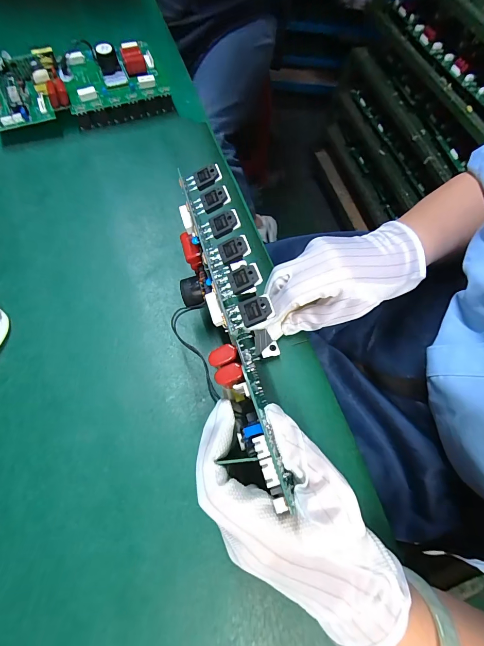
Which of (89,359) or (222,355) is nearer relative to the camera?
(222,355)

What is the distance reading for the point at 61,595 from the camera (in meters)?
0.232

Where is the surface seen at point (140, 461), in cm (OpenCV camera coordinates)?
(-8.7, 11.8, 26.8)

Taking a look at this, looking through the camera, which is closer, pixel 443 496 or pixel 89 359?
pixel 89 359

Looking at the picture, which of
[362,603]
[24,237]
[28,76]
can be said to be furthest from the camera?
[28,76]

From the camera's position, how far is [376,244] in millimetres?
279

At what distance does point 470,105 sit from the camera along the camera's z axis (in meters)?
0.668

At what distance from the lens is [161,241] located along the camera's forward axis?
344 mm

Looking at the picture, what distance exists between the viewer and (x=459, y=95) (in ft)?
2.248

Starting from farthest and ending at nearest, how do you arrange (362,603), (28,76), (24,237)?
(28,76), (24,237), (362,603)

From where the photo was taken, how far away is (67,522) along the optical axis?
24.8cm

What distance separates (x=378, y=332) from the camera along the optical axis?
378mm

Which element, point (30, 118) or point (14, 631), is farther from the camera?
point (30, 118)

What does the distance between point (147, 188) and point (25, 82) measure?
8.55 inches

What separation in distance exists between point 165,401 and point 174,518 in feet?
0.302

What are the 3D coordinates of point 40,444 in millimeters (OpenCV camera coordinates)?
(-173, 103, 265)

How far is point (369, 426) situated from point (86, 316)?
33.3 centimetres

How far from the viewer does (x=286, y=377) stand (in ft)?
0.974

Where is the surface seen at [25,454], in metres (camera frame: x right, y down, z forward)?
(-0.184, 0.111, 0.262)

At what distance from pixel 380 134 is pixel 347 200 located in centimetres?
24.0

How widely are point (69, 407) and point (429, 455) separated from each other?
13.85 inches

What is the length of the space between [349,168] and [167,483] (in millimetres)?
1175

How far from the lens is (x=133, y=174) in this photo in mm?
380
